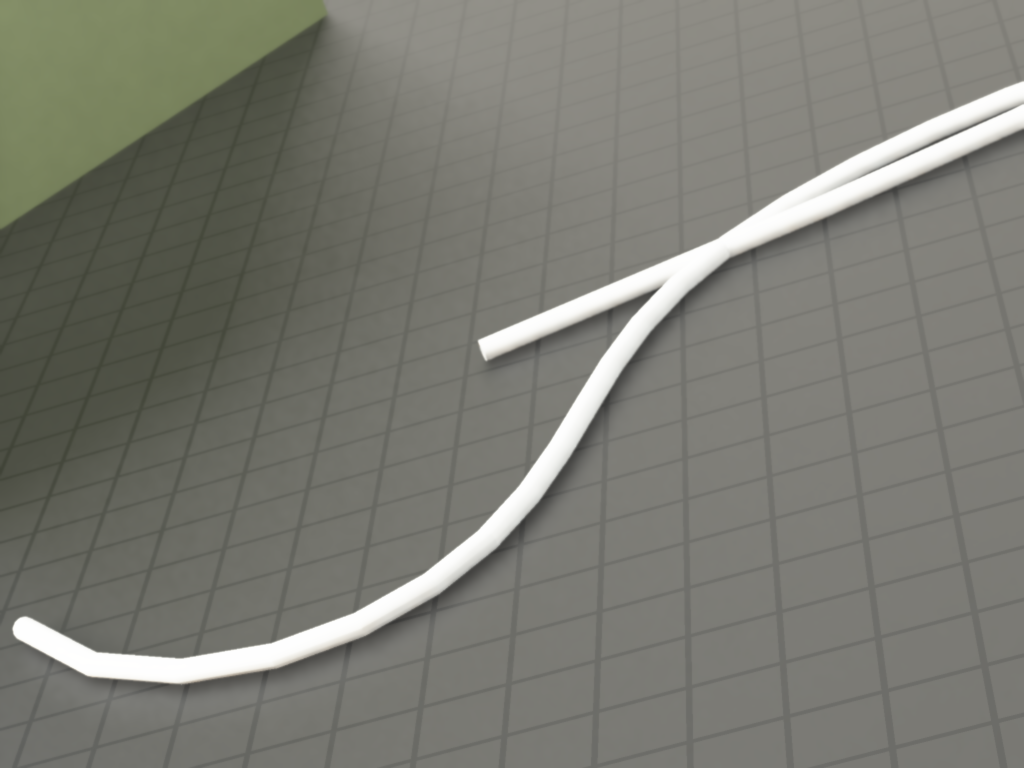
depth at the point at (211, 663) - 17.0in
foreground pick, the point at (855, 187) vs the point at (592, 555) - The point at (592, 555)
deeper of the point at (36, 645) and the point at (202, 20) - The point at (202, 20)
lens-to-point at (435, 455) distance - 18.8in
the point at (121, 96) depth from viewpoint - 26.6in
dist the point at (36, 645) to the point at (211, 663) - 1.6in
